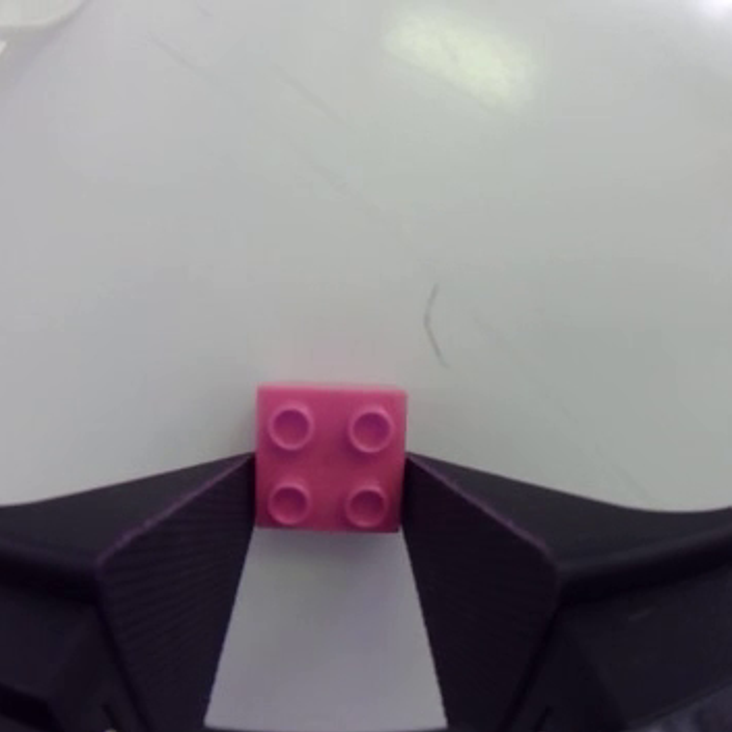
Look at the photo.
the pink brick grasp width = 1.2 inches
